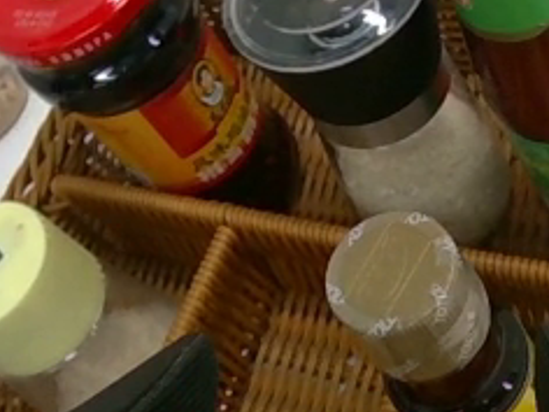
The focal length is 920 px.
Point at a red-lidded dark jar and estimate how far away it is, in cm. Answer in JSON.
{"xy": [87, 3], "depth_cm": 28.1}
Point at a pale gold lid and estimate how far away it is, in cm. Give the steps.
Position in the image: (408, 294)
Opposite edges: (354, 228), (464, 364)
Apparent size = √((464 − 354)² + (364 − 228)²) = 175 px
Physical size ≈ 3.6 cm
Depth = focal length × physical size / apparent size = 920 × 3.6 / 175 = 18.9 cm
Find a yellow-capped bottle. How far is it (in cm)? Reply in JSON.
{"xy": [454, 357], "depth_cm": 19.0}
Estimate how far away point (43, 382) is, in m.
0.294
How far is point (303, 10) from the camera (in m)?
0.256
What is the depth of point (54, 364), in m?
0.287
